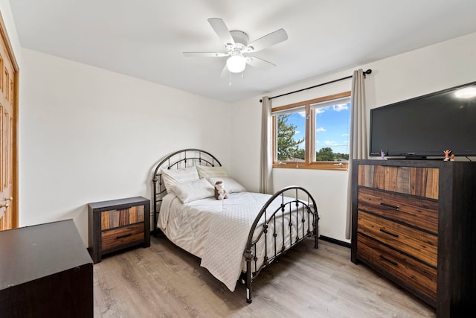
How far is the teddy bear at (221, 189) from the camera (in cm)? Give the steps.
Endpoints: (216, 181), (223, 199)
Actual size ≈ 29.1 cm
Size in pixels = √((223 − 216)² + (199 − 181)²) = 19 px
Focal length ≈ 200 px
Distance = focal length × actual size ÷ size in pixels = 200 × 29.1 ÷ 19 = 306.3 cm
